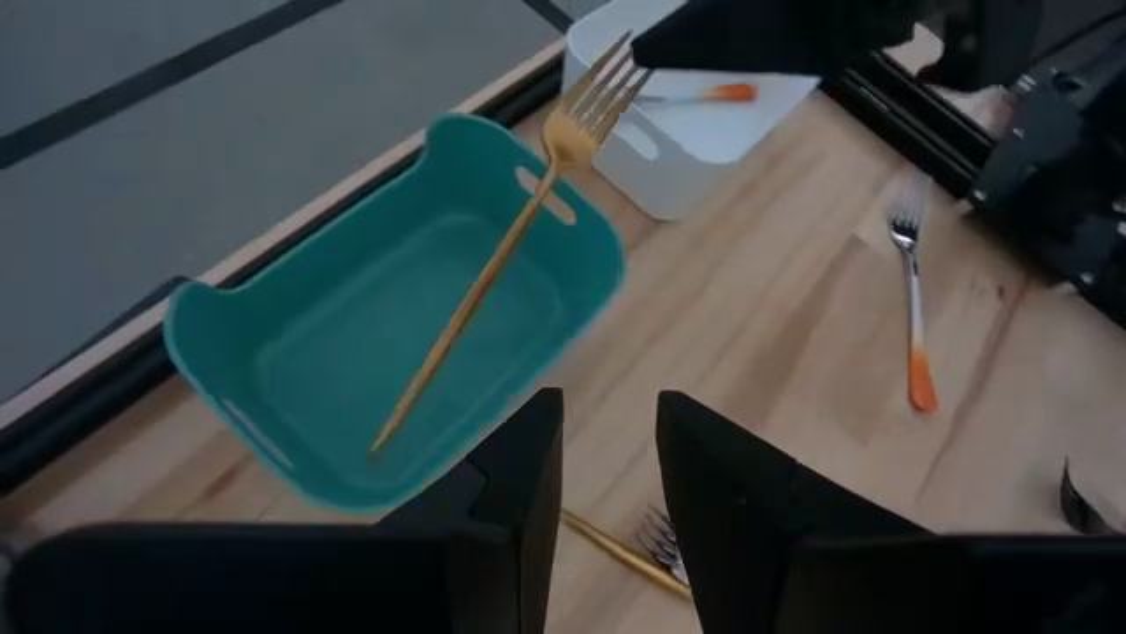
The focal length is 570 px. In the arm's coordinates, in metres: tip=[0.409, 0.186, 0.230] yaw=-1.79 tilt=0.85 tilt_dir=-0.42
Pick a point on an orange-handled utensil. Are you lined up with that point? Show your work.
Orange-handled utensil: pixel (695, 97)
Where the gripper would land if lowered vertically: (495, 550)
Offset right in the picture ~ 0.143 m
Offset up in the picture ~ 0.350 m
Picture right, in the arm's axes = (cos(yaw), sin(yaw)) = (cos(-1.79), sin(-1.79)) = (-0.217, -0.976)
Picture up, in the arm's axes = (-sin(yaw), cos(yaw)) = (0.976, -0.217)
Move = offset right * picture right + offset up * picture up = 0.143 * (-0.217, -0.976) + 0.350 * (0.976, -0.217) = (0.311, -0.216) m
New position = tip + move = (0.409, 0.186) + (0.311, -0.216) = (0.720, -0.030) m
Length of the move = sqrt(0.311**2 + (-0.216)**2) = 0.379 m
Lined up (within 0.02 m)? 0.379 >= 0.02, so no
